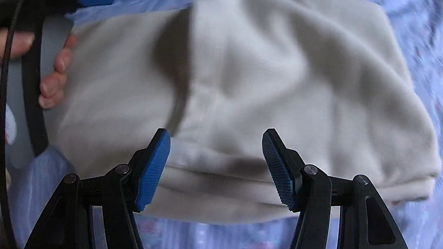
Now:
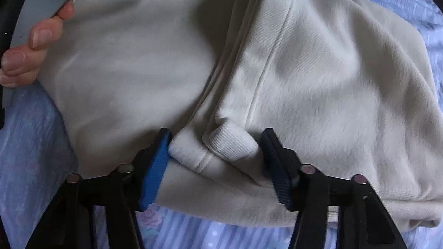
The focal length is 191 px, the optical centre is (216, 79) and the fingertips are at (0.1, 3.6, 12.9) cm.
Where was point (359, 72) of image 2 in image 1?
[306, 71]
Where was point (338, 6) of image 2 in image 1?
[274, 12]
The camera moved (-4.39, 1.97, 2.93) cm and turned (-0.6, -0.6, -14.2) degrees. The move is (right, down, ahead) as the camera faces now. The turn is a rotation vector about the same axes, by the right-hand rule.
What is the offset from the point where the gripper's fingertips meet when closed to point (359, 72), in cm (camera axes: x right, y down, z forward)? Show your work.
Match in image 1: (306, 71)
Lens distortion: too large to triangulate
Estimated depth ≈ 13.5 cm
Right of the camera ≈ 12.8 cm
Down from the camera ≈ -0.6 cm
Offset = (right, down, depth) - fingertips = (12.8, -0.6, 13.5) - (0.1, 3.6, 12.9) = (12.7, -4.2, 0.6) cm
If I closed now, would that point be between the fingertips? no
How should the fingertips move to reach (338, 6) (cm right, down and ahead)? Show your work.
Match in image 1: (274, 12)
Lens distortion: too large to triangulate
Estimated depth ≈ 14.6 cm
Right of the camera ≈ 11.8 cm
Down from the camera ≈ -7.0 cm
Offset = (right, down, depth) - fingertips = (11.8, -7.0, 14.6) - (0.1, 3.6, 12.9) = (11.7, -10.6, 1.7) cm
If I closed now, would that point be between the fingertips? no
